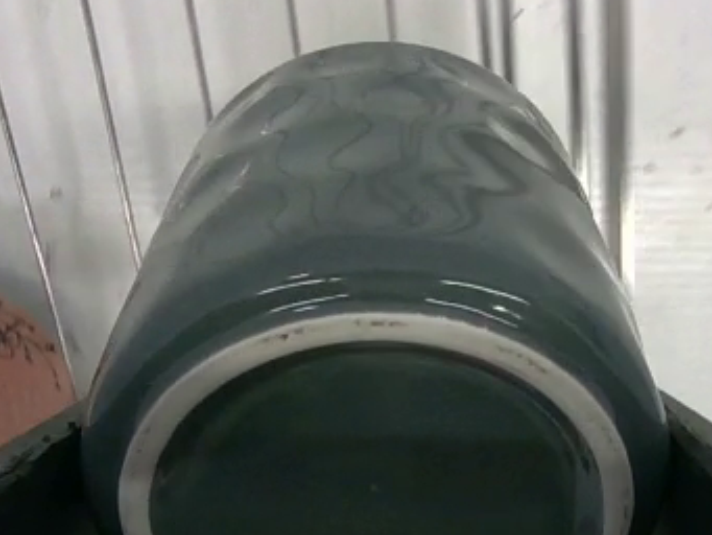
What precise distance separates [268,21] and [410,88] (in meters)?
0.146

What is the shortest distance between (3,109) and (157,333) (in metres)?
0.208

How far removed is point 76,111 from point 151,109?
0.025m

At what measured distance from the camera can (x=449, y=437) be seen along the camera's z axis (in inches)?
3.99

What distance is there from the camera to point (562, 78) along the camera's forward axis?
0.282m

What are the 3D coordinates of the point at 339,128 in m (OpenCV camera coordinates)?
(-0.002, -0.022, 0.129)

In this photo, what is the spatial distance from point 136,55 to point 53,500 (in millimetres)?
197

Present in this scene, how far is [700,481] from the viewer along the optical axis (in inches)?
3.85

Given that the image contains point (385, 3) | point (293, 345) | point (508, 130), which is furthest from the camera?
point (385, 3)

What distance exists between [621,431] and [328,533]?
4.1 cm

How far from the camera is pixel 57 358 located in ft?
0.895

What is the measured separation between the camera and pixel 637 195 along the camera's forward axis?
294mm

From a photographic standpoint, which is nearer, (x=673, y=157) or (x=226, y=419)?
(x=226, y=419)

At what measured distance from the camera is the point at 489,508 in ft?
0.348

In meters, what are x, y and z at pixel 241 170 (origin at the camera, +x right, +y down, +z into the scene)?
(-0.017, -0.015, 0.126)

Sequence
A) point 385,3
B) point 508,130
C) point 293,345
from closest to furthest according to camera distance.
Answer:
point 293,345
point 508,130
point 385,3

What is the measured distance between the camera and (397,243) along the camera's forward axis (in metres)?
0.099

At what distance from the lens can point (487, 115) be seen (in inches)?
5.44

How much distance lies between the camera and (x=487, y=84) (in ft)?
0.509

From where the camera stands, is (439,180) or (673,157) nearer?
(439,180)

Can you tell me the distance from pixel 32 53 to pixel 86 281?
7.8 cm

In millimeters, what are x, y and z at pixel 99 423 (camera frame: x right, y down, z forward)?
(-33, 20, 107)

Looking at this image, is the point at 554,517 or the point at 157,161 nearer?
the point at 554,517
